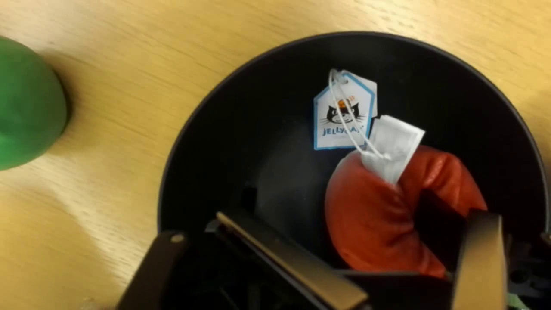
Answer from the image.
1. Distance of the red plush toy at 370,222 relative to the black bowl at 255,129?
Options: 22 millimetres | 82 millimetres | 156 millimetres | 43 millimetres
82 millimetres
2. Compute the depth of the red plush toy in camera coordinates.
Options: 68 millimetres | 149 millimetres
149 millimetres
